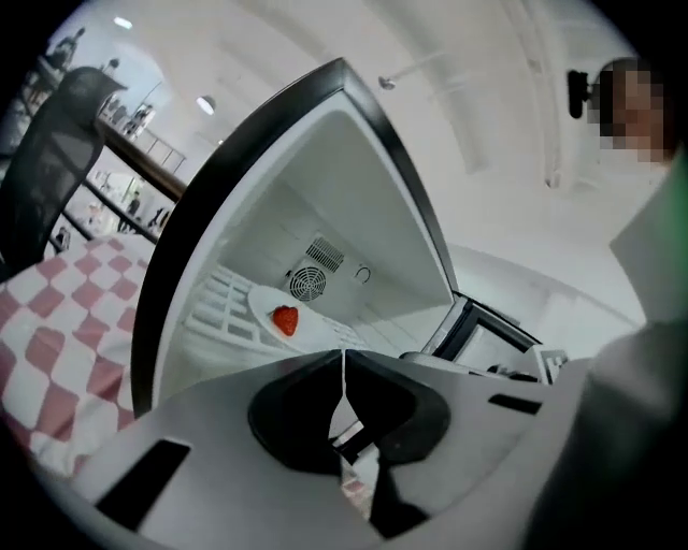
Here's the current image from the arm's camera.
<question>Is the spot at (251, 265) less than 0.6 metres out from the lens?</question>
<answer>Yep</answer>
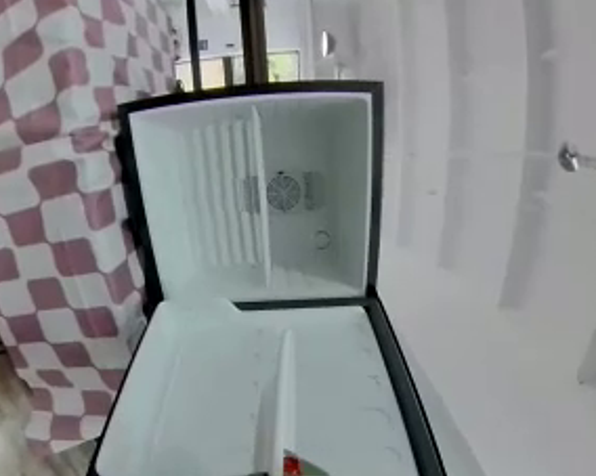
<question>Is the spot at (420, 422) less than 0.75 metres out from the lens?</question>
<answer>Yep</answer>
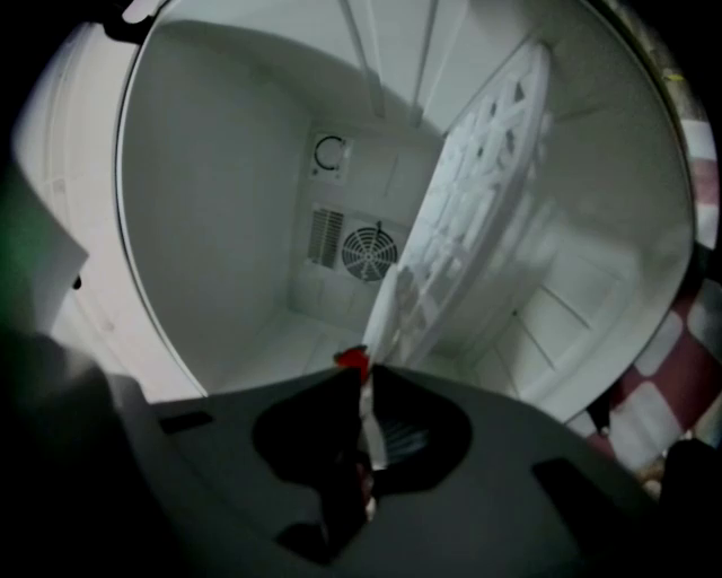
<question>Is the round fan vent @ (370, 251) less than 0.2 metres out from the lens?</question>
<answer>Nope</answer>
